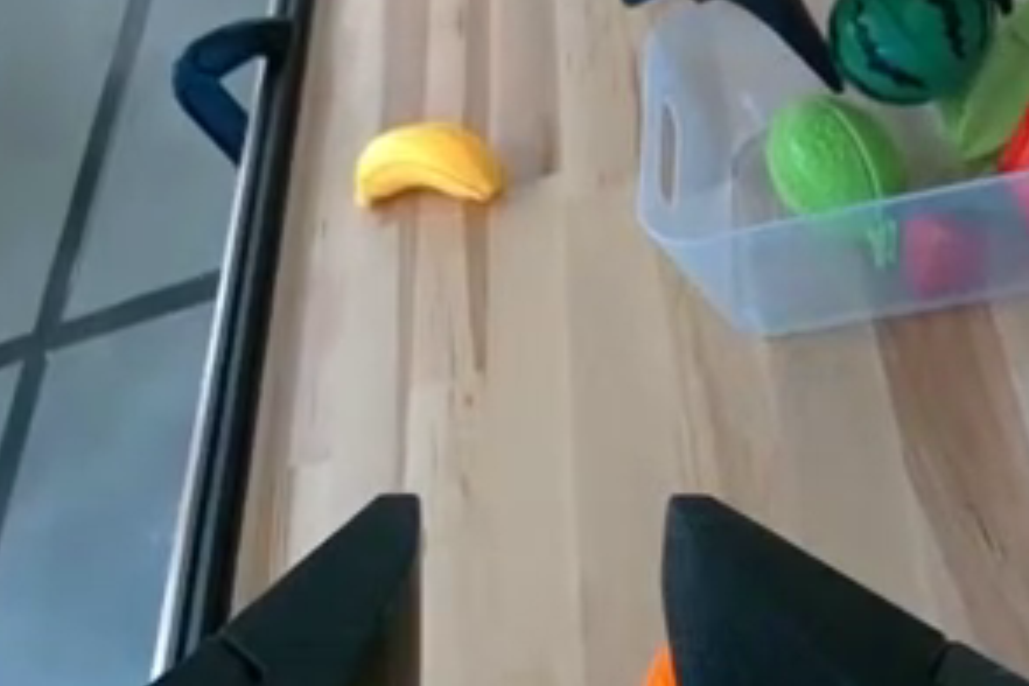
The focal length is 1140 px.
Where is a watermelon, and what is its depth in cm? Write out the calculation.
Position in the image: (915, 15)
Edge pixels: (831, 26), (992, 26)
Size in pixels = 992 − 831 = 161 px
Real size ≈ 5.9 cm
Depth = focal length × real size ÷ size in pixels = 1140 × 5.9 ÷ 161 = 41.8 cm
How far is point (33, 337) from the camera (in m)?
2.341
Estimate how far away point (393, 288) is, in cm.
62.1
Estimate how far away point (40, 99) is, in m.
2.883
